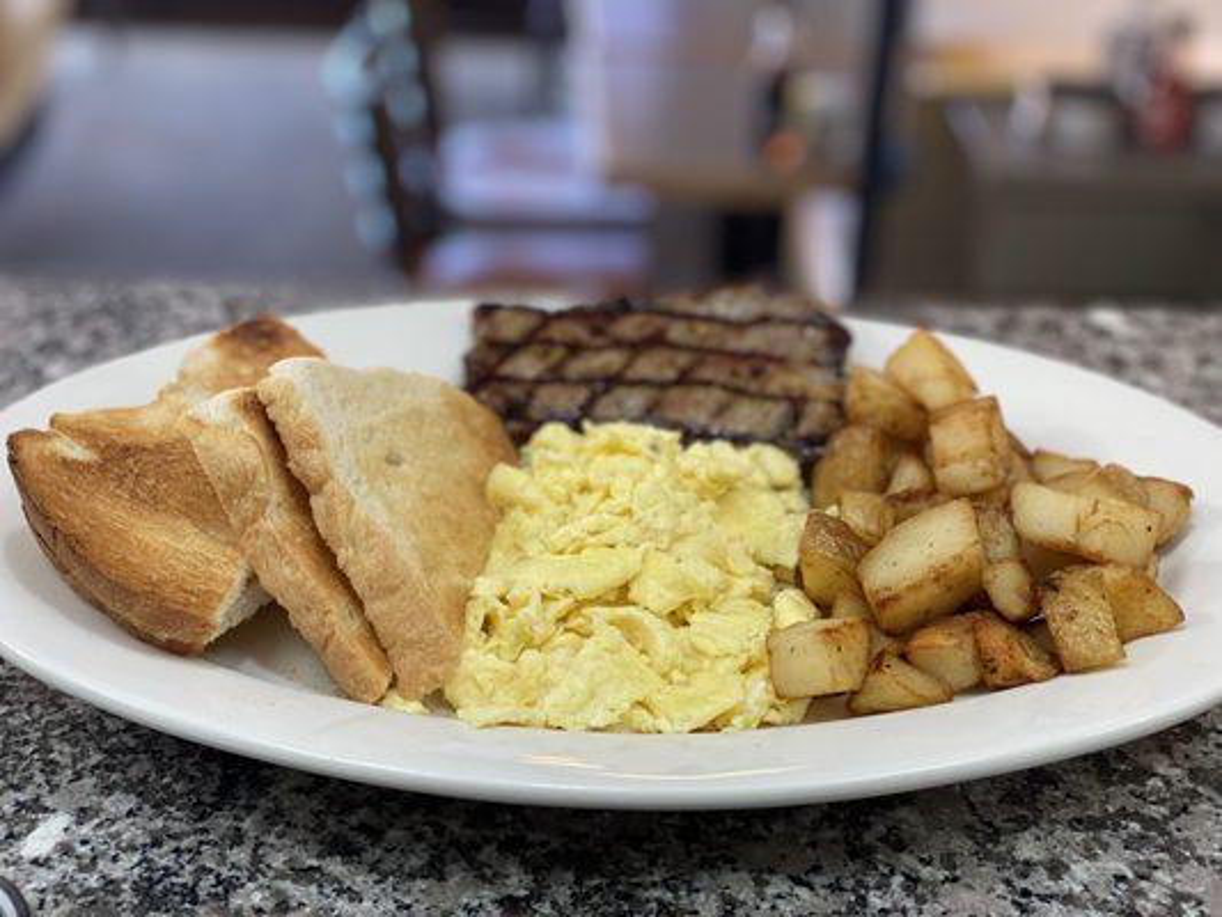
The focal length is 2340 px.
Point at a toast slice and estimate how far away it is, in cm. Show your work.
Location: (395, 498)
Edges: (349, 370), (452, 668)
Span in pixels = sqrt((452 - 349)^2 + (668 - 370)^2) = 315 px
Physical span ≈ 7.4 cm
Depth = focal length * physical span / span in pixels = 2340 * 7.4 / 315 = 55.0 cm
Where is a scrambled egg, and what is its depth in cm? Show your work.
Location: (633, 585)
Edges: (445, 686), (803, 498)
Span in pixels = sqrt((803 - 445)^2 + (686 - 498)^2) = 404 px
Physical span ≈ 9.3 cm
Depth = focal length * physical span / span in pixels = 2340 * 9.3 / 404 = 53.9 cm
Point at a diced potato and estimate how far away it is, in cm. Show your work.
Location: (1085, 523)
Edges: (1012, 505), (1154, 542)
Span in pixels = sqrt((1154 - 1012)^2 + (542 - 505)^2) = 147 px
Physical span ≈ 3.4 cm
Depth = focal length * physical span / span in pixels = 2340 * 3.4 / 147 = 54.1 cm
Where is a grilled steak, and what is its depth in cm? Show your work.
Location: (668, 367)
Edges: (466, 358), (842, 372)
Span in pixels = sqrt((842 - 466)^2 + (372 - 358)^2) = 376 px
Physical span ≈ 10.5 cm
Depth = focal length * physical span / span in pixels = 2340 * 10.5 / 376 = 65.3 cm
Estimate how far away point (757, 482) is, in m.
0.600
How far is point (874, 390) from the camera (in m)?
0.620
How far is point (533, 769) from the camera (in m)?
0.480
